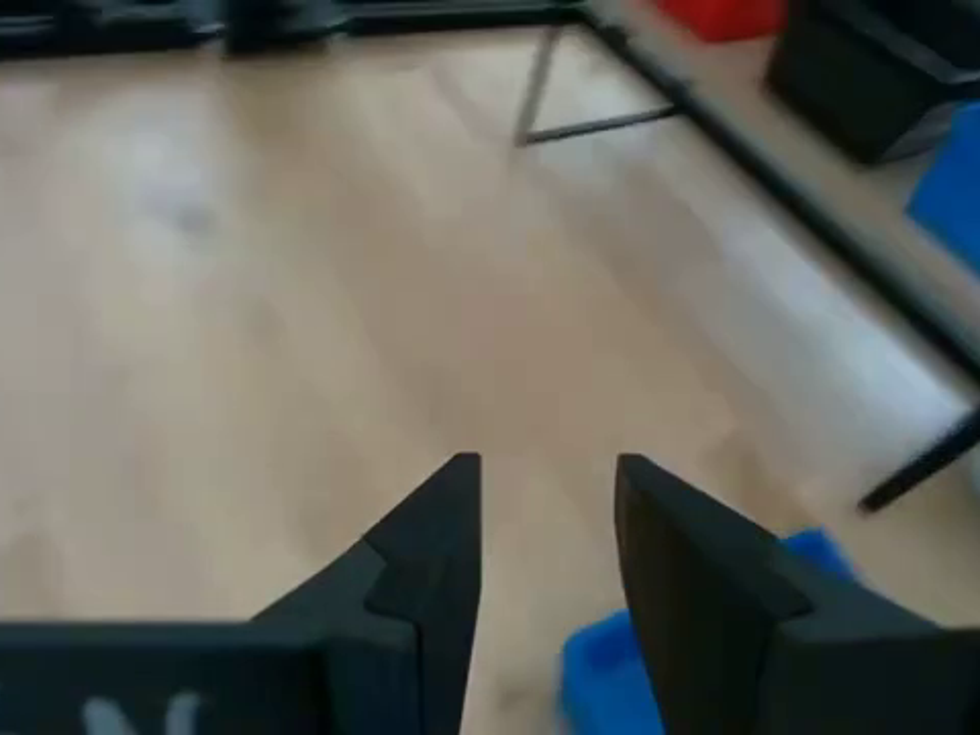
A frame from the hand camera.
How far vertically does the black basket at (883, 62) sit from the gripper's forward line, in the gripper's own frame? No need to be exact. up 88 mm
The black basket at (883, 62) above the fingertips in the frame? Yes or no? yes
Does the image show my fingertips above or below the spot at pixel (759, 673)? above
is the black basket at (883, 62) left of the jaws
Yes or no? no
